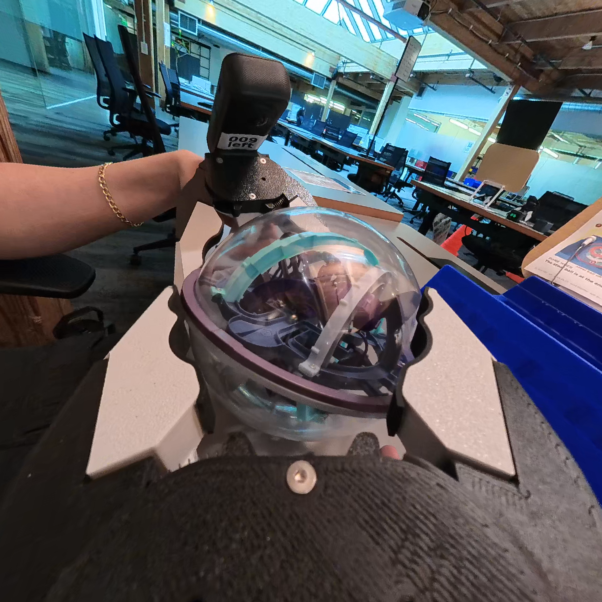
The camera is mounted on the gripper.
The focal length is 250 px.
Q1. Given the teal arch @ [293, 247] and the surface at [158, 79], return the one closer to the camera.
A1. teal arch @ [293, 247]

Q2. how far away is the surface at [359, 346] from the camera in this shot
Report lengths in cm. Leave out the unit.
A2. 11.9

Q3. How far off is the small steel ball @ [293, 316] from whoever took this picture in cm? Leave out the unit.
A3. 12.3

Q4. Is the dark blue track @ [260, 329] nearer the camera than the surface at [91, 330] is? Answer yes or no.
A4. Yes.

